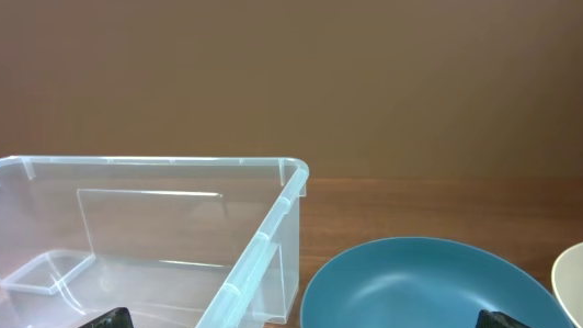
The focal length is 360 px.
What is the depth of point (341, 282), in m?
0.344
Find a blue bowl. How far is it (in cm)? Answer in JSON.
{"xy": [398, 295], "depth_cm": 35.7}
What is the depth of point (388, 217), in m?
0.500
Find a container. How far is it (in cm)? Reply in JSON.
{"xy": [159, 236], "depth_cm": 41.9}
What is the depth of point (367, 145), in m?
0.605
